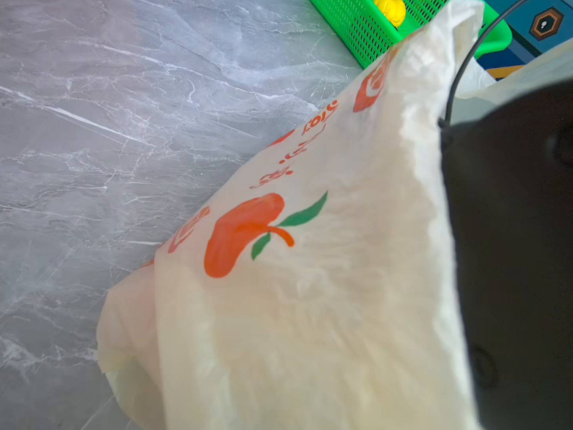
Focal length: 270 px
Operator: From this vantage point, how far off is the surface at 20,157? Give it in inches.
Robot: 11.4 inches.
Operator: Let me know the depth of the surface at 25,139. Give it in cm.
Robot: 29.7 centimetres.
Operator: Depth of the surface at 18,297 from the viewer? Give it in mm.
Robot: 239 millimetres.
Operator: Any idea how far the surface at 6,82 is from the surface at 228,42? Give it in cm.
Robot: 28.8 centimetres.
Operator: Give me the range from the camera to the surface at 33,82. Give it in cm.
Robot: 32.8 centimetres.
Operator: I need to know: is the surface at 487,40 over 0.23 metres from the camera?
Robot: Yes.
